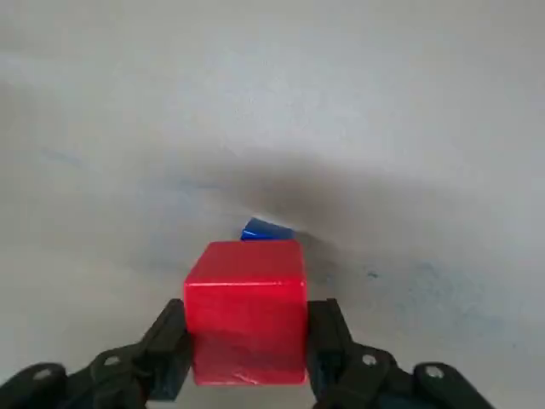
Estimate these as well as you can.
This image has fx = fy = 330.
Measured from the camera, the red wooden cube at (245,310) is 11.7 centimetres away.
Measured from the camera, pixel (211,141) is 22.6 centimetres away.
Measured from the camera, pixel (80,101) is 22.7 centimetres away.
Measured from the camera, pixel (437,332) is 23.9 centimetres away.
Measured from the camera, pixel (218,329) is 11.8 centimetres away.
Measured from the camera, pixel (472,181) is 21.9 centimetres away.
